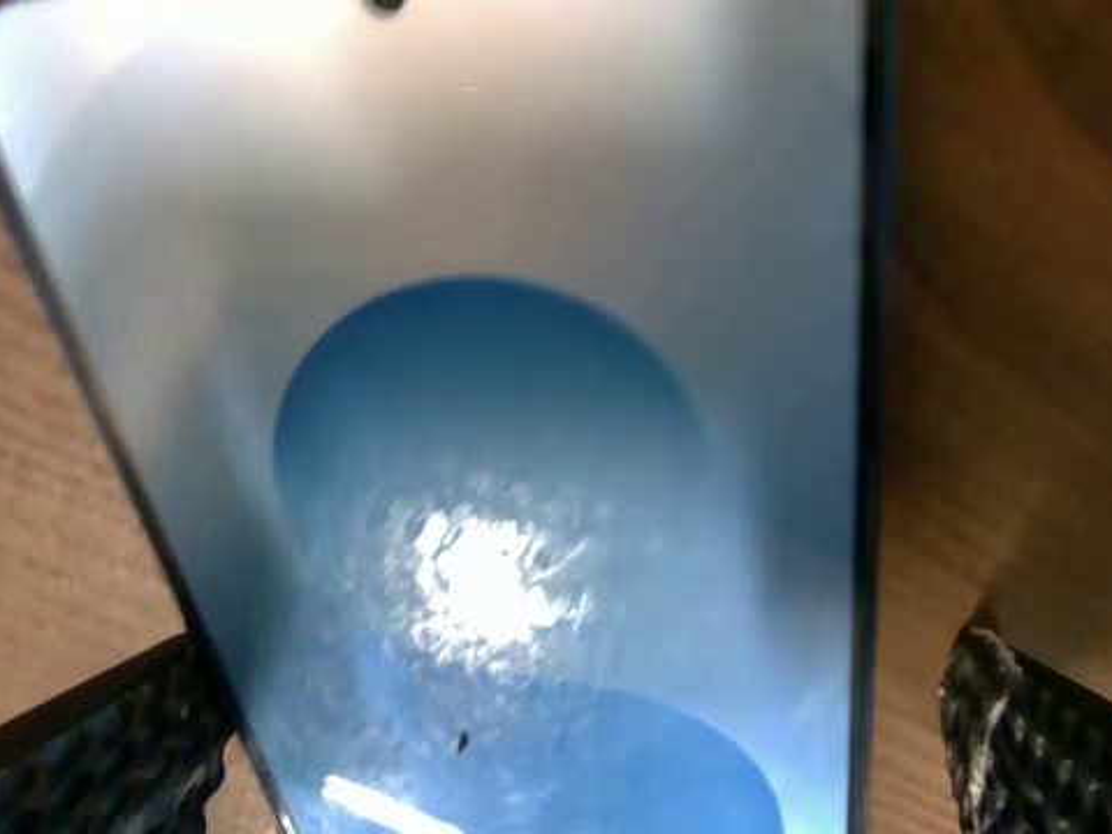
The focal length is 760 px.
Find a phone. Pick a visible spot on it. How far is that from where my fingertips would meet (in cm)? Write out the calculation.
Where the fingertips would meet: at (586, 684), depth ≈ 9.5 cm
Phone: at (452, 242), depth ≈ 7.2 cm
Ahead = object depth - fingertip depth = 7.2 - 9.5 = -2.3 cm
Right of the fingertips ≈ -1.3 cm
Down from the fingertips ≈ -5.1 cm
Total distance = sqrt(ahead^2 + right^2 + down^2) = sqrt((-2.3)^2 + (-1.3)^2 + (-5.1)^2) = 5.7 cm
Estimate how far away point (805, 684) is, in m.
0.092
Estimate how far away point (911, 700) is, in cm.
9.6
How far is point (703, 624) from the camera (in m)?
0.087
